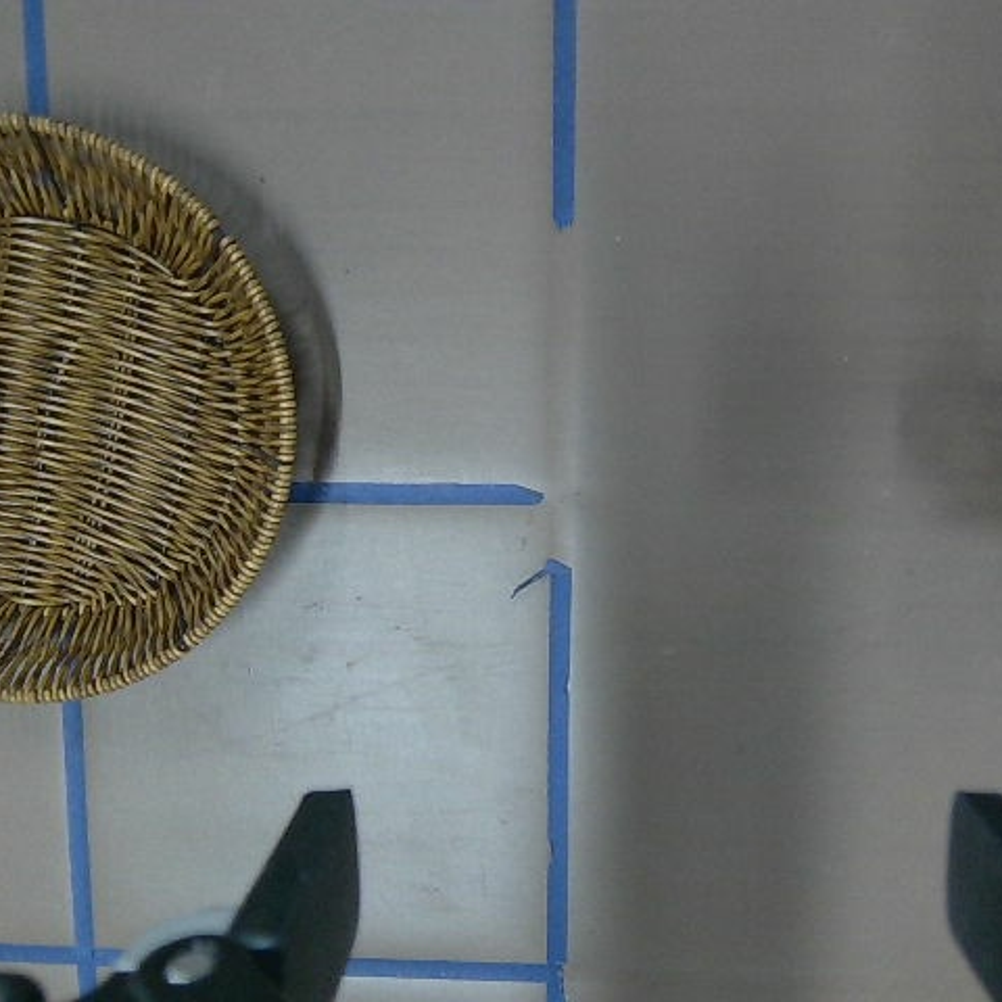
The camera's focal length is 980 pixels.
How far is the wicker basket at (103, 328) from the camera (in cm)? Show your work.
Actual size ≈ 23.9 cm
Opposite edges: (87, 132), (87, 696)
Size in the image = 696 − 132 = 564 px
Distance from the camera = focal length × actual size / size in the image = 980 × 23.9 / 564 = 41.5 cm
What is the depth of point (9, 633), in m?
0.450
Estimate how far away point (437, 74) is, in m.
0.419
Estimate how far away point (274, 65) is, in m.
0.421
